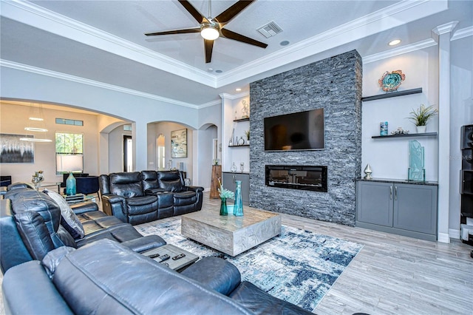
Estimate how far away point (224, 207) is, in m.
3.211
